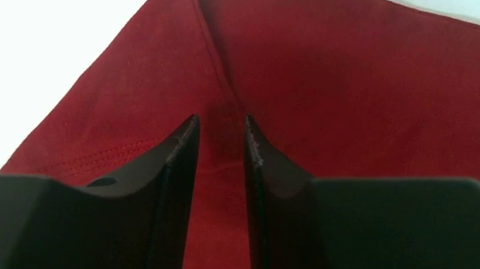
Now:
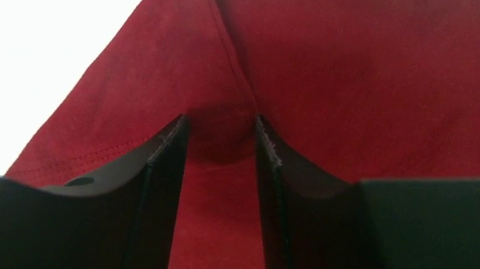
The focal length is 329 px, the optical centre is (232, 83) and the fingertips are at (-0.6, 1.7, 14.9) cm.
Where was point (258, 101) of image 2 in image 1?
[241, 107]
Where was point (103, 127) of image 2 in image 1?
[94, 132]
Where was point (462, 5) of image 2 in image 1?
[425, 26]
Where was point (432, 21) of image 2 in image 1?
[400, 39]
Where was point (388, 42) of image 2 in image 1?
[361, 58]
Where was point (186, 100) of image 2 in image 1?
[174, 106]
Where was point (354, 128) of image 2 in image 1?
[331, 136]
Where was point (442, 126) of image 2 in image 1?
[408, 135]
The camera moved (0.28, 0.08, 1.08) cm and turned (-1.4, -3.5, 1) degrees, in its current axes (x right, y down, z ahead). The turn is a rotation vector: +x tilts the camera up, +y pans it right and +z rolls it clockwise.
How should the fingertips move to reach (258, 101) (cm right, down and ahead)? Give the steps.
Match in image 1: (241, 107)
Lens distortion: small
Without the rotation = (241, 107) rotated by (1.4, 3.5, -1) degrees = (261, 99)
Parallax in x = 261 - 258 = 3 px, too small to triangulate
Depth ~ 14.9 cm
Right of the camera = (x - centre x) * depth / focal length = (258 - 232) * 14.9 / 329 = 1.2 cm
Down from the camera = (y - centre y) * depth / focal length = (101 - 83) * 14.9 / 329 = 0.8 cm
Offset = (right, down, depth) - fingertips = (1.2, 0.8, 14.9) - (-0.6, 1.7, 14.9) = (1.8, -0.9, 0.0) cm
Between the fingers? maybe
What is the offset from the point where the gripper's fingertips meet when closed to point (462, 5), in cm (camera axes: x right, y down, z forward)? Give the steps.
Match in image 1: (425, 26)
Lens distortion: small
Without the rotation = (425, 26) rotated by (1.4, 3.5, -1) degrees = (453, 12)
Parallax in x = 453 - 462 = -9 px, too small to triangulate
Depth ~ 13.2 cm
Right of the camera ~ 9.4 cm
Down from the camera ~ -3.2 cm
Offset = (right, down, depth) - fingertips = (9.4, -3.2, 13.2) - (-0.6, 1.7, 14.9) = (10.0, -4.9, -1.7) cm
Between the fingers? no
